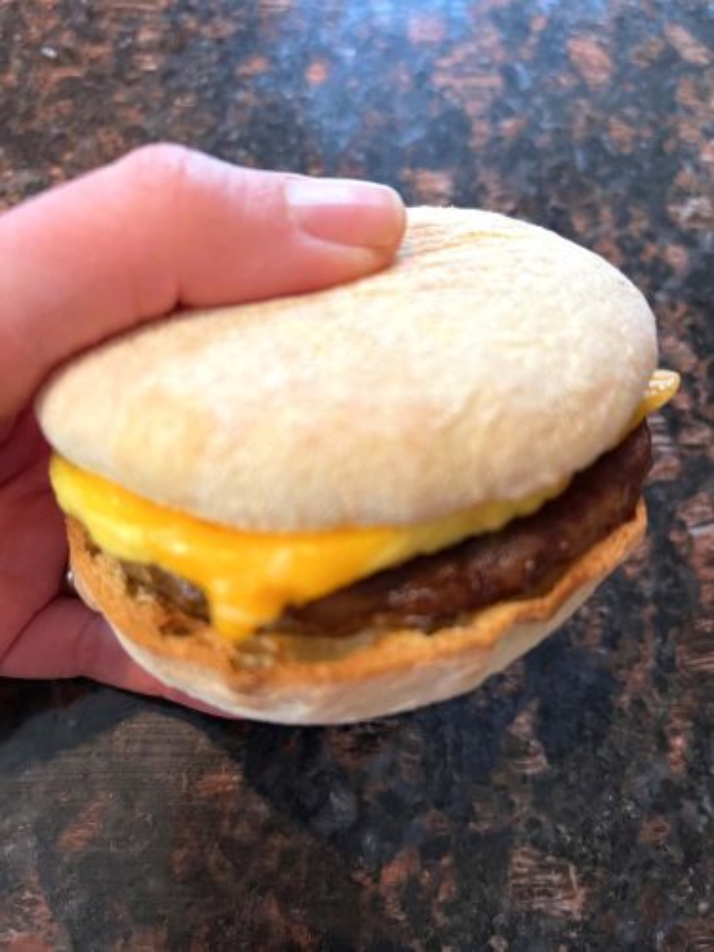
- At what distance from the camera does the english muffin sandwich located at (364, 473) appear (centimetres)?
- 21.9 cm
- distance camera the browned sausage patty located at (461, 564)
(Unit: centimetres)
- 23.9 cm
- Please compute the straight-line distance between the browned sausage patty located at (461, 564) and the english muffin sandwich located at (364, 473). (Unit: centimetres)
- 2.9 cm
- Estimate, in the real 3D scene, the distance from the surface at (341, 389) to the surface at (612, 383). (Unit: centimetres)
- 4.4 cm
- Please report the distance between the lens and the surface at (303, 572). (Unit: centimetres)
- 22.7 cm
